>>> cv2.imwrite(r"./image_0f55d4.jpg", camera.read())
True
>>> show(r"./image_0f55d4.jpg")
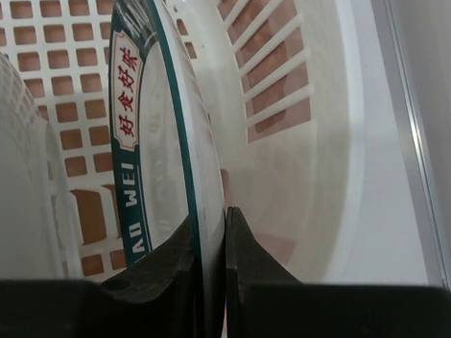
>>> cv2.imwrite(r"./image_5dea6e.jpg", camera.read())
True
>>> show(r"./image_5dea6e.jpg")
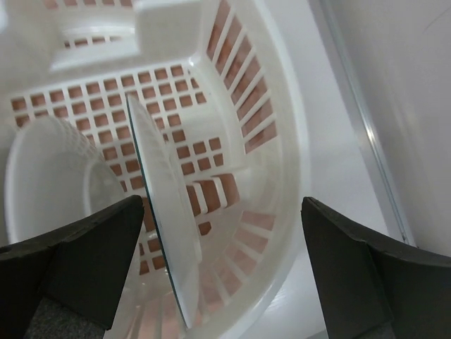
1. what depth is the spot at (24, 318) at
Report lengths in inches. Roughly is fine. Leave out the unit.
3
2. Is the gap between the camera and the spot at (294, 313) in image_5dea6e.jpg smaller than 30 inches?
yep
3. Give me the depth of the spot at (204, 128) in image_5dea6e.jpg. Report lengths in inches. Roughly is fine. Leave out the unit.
14
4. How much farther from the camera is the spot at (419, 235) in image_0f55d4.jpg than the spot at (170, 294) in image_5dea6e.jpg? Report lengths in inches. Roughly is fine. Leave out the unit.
3
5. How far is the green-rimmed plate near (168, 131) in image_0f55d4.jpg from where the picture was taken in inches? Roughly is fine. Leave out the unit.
8
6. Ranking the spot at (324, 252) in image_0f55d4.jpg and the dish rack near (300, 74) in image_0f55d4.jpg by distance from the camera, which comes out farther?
dish rack near (300, 74) in image_0f55d4.jpg
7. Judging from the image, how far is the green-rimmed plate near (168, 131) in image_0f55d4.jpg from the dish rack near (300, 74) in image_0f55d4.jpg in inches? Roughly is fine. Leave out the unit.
4
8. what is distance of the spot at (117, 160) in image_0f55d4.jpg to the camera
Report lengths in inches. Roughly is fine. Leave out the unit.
10
